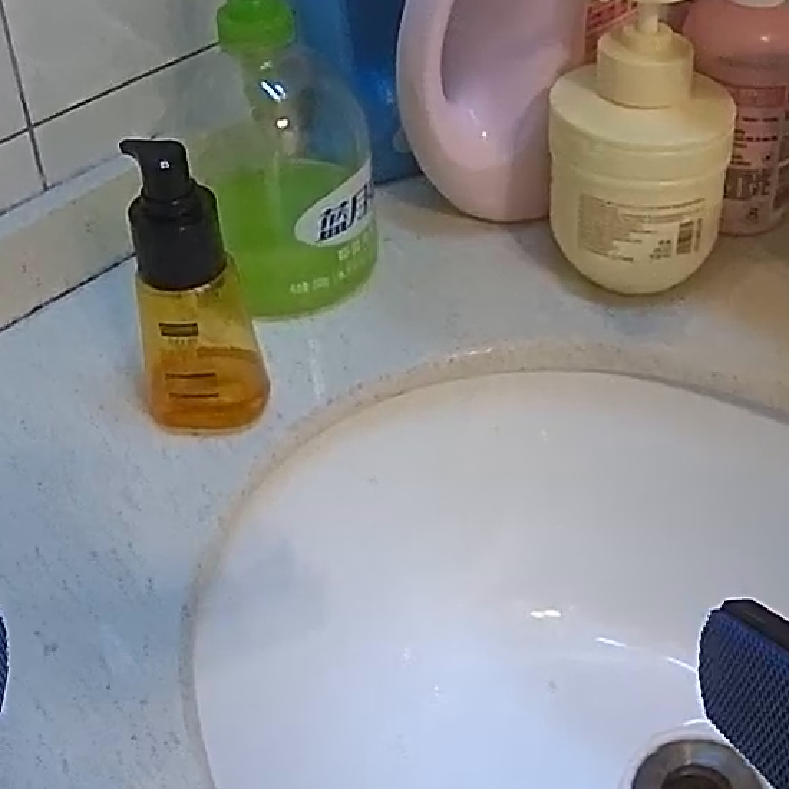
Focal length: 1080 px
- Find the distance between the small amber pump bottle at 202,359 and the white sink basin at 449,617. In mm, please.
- 176 millimeters
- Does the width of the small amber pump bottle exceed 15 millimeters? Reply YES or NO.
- YES
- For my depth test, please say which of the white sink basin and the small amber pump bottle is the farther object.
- the white sink basin
